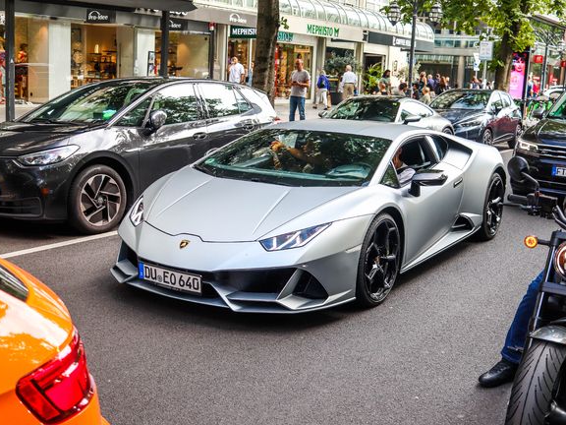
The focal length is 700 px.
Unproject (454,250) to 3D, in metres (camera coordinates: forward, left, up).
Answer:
(6.94, -1.71, -0.38)

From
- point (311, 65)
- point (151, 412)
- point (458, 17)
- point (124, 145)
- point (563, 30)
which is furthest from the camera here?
point (563, 30)

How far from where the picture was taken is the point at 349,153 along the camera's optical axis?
552 cm

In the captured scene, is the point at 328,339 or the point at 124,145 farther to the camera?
the point at 124,145

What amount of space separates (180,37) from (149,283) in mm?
22048

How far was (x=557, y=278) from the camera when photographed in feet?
10.1

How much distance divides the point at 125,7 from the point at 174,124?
766 cm

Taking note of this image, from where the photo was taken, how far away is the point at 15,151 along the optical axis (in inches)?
262

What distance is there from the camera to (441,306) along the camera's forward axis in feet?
16.9

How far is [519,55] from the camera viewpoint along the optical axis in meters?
27.6

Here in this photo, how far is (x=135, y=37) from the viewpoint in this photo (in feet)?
76.3

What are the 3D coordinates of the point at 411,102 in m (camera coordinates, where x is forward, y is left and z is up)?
(13.00, -2.39, 2.04)

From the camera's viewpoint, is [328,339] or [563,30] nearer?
[328,339]

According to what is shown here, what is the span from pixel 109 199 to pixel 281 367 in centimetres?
386

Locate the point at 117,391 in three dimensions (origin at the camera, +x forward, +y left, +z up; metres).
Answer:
(3.58, 0.85, -0.91)

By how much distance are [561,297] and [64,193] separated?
16.3 ft

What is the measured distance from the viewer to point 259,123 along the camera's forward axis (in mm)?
9112

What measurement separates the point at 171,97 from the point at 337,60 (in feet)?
88.7

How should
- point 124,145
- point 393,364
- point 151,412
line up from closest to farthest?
point 151,412
point 393,364
point 124,145

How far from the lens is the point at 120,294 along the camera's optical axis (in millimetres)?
5108

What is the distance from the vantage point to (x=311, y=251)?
4.39 m

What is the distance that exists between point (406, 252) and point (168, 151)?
135 inches

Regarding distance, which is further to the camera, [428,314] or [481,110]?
[481,110]
